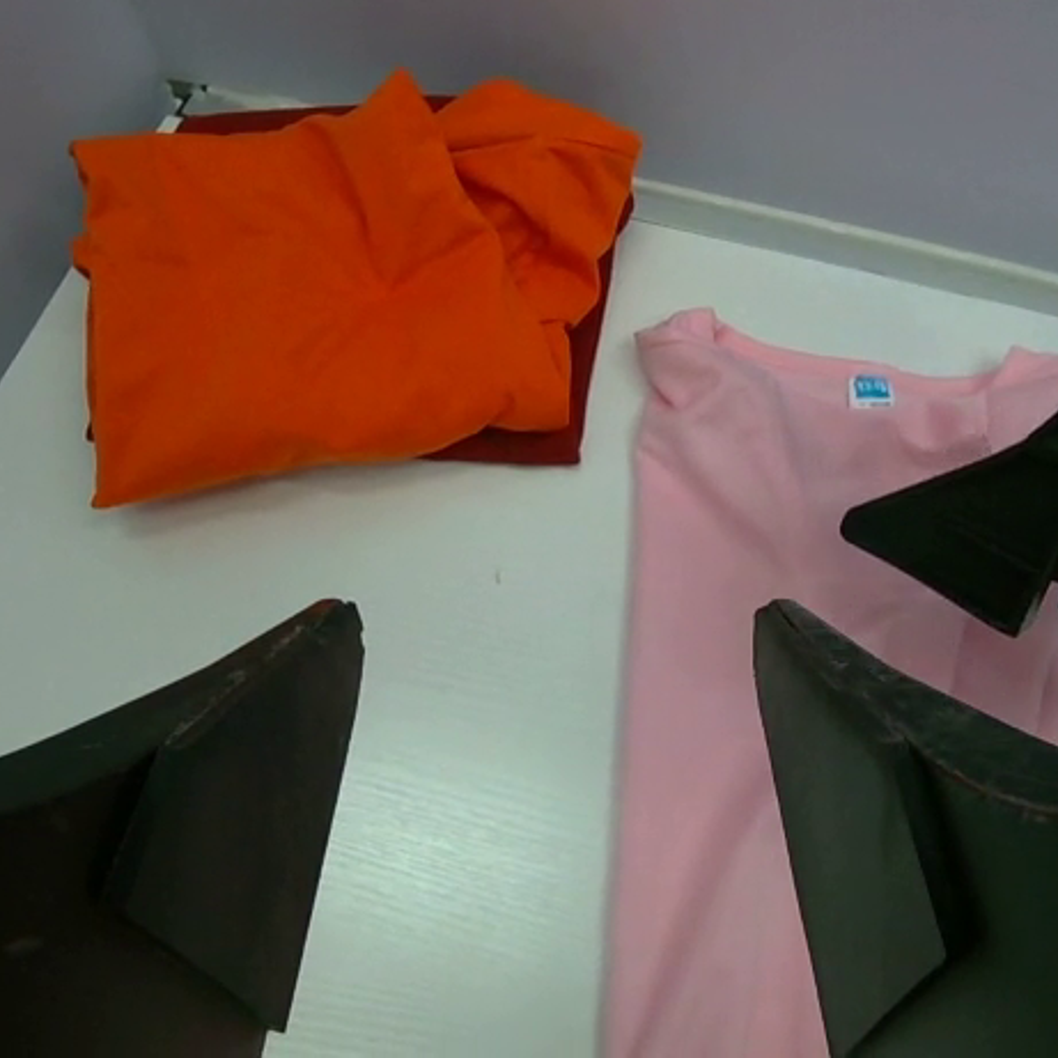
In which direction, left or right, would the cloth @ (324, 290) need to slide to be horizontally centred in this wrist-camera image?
right
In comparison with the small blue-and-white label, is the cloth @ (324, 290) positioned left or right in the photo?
left
